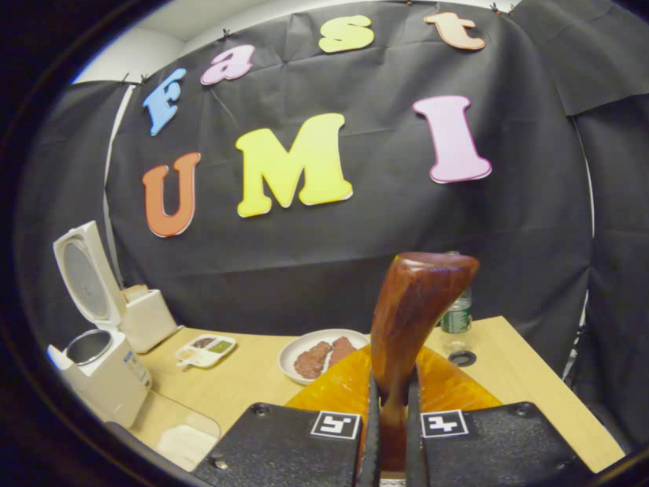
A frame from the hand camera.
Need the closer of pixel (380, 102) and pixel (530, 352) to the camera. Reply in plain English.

Between pixel (380, 102) and pixel (530, 352), the one that comes first in depth is pixel (530, 352).

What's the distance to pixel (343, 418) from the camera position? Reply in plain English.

Pixel (343, 418) sits 3 inches from the camera.

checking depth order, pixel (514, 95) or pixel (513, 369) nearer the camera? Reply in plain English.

In the depth comparison of pixel (514, 95) and pixel (513, 369), the closer one is pixel (513, 369).

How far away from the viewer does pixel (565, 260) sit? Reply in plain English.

Seen from the camera, pixel (565, 260) lies at a depth of 19 inches.

